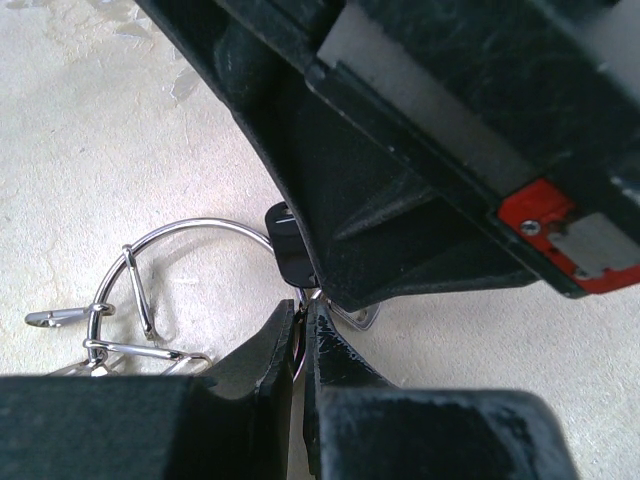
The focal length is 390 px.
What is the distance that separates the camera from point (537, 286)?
14.9 centimetres

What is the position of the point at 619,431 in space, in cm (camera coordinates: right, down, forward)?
(10.0, 6.4, 13.1)

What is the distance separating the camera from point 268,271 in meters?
0.161

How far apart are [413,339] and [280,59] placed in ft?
0.372

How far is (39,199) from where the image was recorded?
184 mm

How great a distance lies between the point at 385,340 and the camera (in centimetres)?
14.7

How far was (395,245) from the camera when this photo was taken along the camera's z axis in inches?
3.72

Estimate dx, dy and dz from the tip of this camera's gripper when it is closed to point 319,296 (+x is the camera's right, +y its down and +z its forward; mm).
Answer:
(6, -4, 6)

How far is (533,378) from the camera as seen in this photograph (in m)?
0.138

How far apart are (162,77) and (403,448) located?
0.726 ft

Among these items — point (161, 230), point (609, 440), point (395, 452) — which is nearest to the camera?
point (395, 452)

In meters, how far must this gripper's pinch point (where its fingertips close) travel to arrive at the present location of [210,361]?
0.042

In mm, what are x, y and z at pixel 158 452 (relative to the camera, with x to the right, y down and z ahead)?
(-13, 16, 30)

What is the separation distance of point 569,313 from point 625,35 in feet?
0.440

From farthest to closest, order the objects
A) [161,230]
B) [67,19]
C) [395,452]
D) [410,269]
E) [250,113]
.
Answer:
[67,19] > [161,230] > [410,269] > [250,113] > [395,452]

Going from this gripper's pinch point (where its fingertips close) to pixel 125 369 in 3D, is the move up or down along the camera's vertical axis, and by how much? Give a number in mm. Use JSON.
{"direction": "down", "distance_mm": 24}

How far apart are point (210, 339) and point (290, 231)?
2.11 inches

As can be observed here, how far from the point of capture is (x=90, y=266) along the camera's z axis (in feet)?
0.555

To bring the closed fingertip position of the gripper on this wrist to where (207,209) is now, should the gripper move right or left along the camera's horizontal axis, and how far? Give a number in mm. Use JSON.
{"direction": "left", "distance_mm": 44}

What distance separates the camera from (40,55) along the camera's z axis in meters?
0.217

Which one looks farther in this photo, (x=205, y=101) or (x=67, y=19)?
(x=67, y=19)

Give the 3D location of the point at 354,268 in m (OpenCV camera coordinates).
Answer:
(0.008, 0.007, 0.109)

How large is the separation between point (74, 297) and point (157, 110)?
98mm

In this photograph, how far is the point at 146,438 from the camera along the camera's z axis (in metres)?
0.030

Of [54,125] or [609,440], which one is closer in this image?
[609,440]

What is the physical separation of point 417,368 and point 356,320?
1.11 inches

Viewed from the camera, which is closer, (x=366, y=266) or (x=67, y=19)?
(x=366, y=266)
